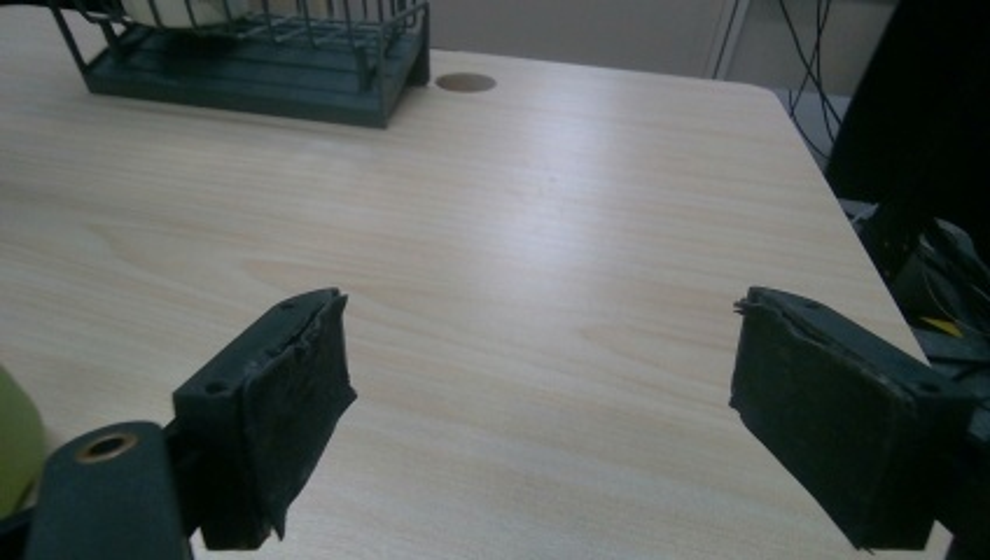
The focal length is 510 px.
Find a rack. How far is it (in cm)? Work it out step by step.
Location: (304, 59)
Edges: (78, 64), (428, 64)
Apparent size = 428 − 78 = 350 px
Real size ≈ 24.6 cm
Distance from the camera = focal length × real size / apparent size = 510 × 24.6 / 350 = 35.8 cm
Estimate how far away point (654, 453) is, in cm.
15.7
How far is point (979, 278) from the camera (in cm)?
112.3
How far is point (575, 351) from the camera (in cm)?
18.9
